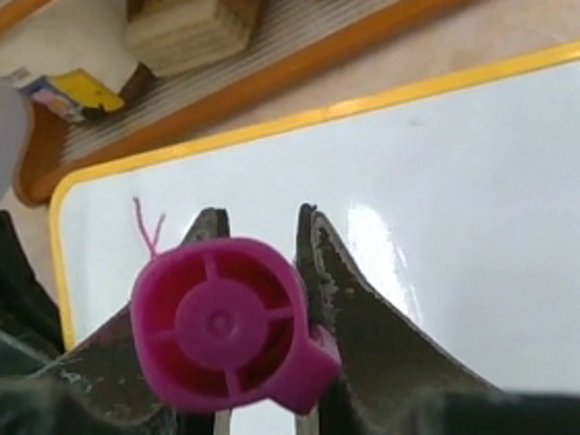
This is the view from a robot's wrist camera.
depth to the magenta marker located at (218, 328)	7.7 cm
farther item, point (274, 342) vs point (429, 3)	point (429, 3)
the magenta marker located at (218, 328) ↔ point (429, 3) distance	49.0 cm
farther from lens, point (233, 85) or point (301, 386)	point (233, 85)
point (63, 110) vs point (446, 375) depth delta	62.4 cm
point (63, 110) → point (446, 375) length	66.9 cm
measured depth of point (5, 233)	41.5 cm
